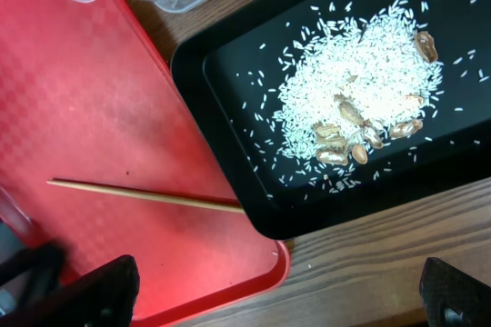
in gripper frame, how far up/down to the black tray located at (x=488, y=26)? up by 2.9 inches
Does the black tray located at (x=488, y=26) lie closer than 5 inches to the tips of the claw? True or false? false
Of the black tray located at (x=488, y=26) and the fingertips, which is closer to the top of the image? the black tray located at (x=488, y=26)
